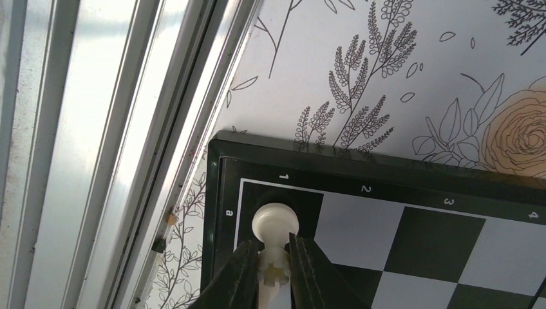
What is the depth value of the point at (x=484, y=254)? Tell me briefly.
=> Maybe 110 mm.
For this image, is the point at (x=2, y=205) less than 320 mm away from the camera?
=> yes
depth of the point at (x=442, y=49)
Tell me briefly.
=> Maybe 102 mm.
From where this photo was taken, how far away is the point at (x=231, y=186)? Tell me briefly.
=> It's 110 mm away.
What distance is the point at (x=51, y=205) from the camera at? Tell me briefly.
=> Depth: 135 mm.
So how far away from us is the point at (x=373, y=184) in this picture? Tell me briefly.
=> Somewhere near 104 mm.
